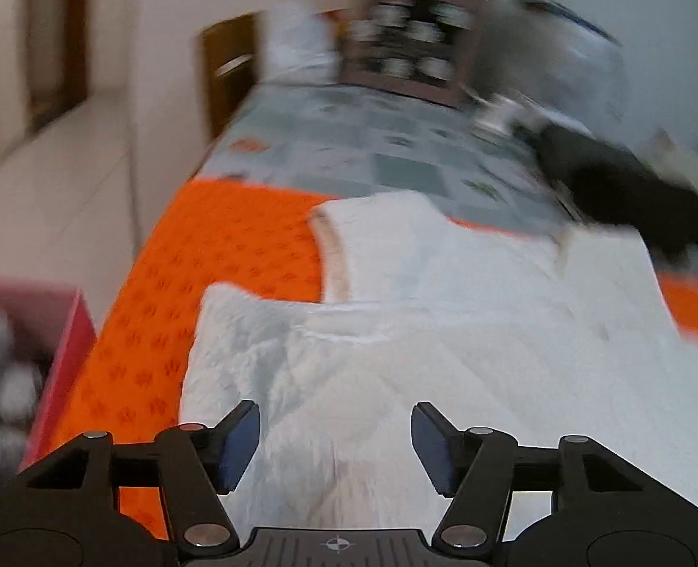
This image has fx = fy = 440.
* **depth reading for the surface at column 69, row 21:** 2.324 metres
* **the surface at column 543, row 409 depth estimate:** 0.234 metres
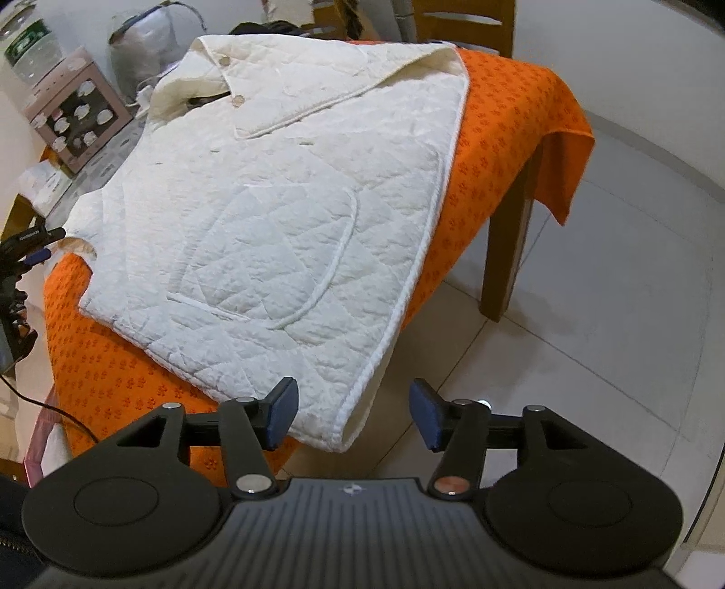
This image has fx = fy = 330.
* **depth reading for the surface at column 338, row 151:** 0.318 metres
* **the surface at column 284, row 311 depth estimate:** 0.233 metres
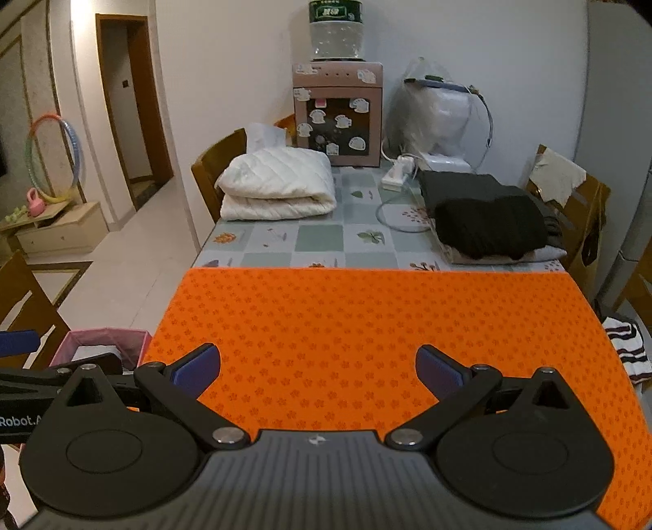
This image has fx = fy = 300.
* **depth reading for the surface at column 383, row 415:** 0.321 metres
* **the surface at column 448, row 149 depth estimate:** 0.786 metres
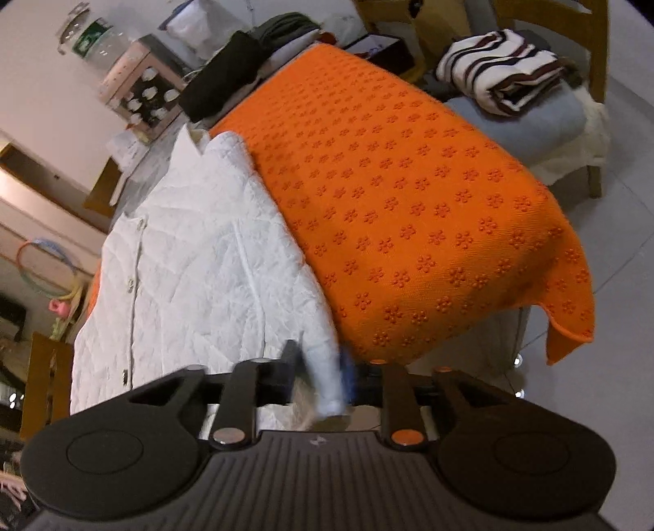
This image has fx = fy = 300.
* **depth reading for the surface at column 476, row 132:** 0.195 metres
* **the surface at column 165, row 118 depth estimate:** 0.950 metres
